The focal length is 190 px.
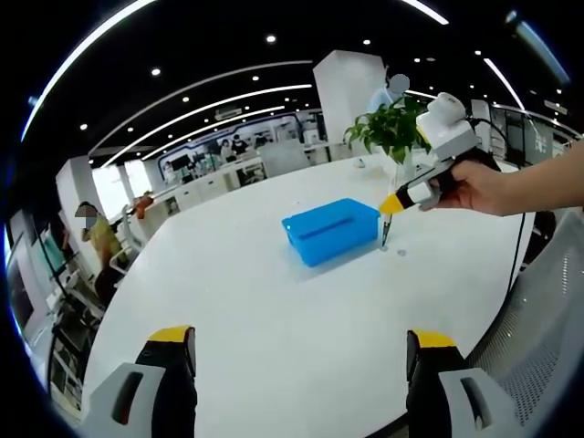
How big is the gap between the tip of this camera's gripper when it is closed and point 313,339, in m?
0.115

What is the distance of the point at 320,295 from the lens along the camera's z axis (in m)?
0.271

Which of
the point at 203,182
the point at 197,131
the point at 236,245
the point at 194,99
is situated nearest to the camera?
the point at 236,245

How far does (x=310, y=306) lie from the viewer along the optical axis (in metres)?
0.257

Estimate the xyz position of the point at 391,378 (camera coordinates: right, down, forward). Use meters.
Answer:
(0.090, 0.144, 0.142)

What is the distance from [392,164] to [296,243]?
61.8 centimetres

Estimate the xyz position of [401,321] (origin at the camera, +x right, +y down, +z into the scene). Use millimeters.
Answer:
(120, 104, 198)

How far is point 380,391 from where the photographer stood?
0.134m

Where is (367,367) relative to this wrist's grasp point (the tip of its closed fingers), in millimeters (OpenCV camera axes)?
(65, 80, 47)

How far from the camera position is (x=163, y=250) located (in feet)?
1.803

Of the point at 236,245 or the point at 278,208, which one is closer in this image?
the point at 236,245

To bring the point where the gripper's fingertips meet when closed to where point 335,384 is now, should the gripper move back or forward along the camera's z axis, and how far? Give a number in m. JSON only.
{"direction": "forward", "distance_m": 0.038}

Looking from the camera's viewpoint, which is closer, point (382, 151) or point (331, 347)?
point (331, 347)

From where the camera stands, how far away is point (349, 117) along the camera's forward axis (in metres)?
2.620

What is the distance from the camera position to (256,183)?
105.0 cm

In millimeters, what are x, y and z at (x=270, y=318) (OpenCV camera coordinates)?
(-45, 115, 250)

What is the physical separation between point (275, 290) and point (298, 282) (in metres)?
0.041

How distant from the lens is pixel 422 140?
0.546 m

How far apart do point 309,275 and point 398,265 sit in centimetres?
14.7

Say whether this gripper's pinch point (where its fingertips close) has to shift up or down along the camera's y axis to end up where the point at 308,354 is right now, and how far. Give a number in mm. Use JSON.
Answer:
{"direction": "down", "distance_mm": 77}

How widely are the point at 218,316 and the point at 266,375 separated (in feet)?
0.445

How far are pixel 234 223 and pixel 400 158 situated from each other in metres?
0.627

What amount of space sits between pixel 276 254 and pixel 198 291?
178mm

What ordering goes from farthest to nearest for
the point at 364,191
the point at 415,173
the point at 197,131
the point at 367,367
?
the point at 197,131
the point at 415,173
the point at 364,191
the point at 367,367

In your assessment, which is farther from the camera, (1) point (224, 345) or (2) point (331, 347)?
(1) point (224, 345)

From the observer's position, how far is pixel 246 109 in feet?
13.603

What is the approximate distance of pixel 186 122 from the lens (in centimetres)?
380.1
